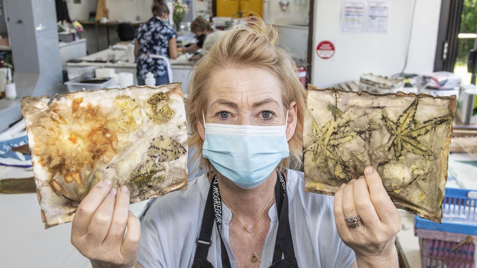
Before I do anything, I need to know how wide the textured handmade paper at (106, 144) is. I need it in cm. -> That'd be about 21.3 centimeters.
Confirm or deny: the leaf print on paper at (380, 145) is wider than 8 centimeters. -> yes
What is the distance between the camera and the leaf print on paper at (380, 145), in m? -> I'd say 0.783 meters.
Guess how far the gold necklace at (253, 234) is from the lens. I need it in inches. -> Maybe 35.2 inches.
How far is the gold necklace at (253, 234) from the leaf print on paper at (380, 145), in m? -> They're about 0.248 meters apart.
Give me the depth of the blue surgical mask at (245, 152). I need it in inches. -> That's 32.7 inches.
